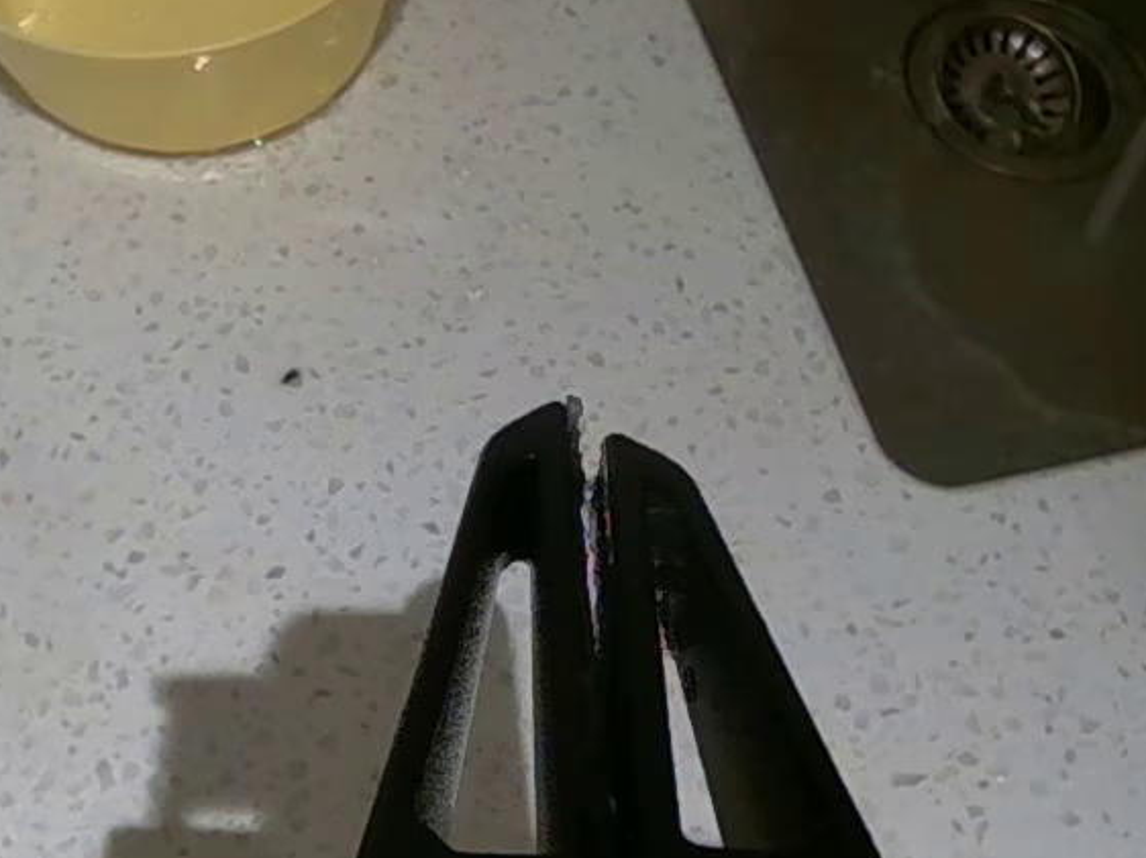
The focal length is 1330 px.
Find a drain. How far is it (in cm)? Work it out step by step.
Location: (1018, 72)
Opposite edges: (908, 47), (1134, 122)
Size in the image = √((1134 - 908)² + (122 - 47)²) = 238 px
Actual size ≈ 10.9 cm
Depth = focal length · actual size / size in the image = 1330 · 10.9 / 238 = 60.9 cm
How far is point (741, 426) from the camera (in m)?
0.299
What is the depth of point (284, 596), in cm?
27.8
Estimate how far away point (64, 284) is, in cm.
30.8
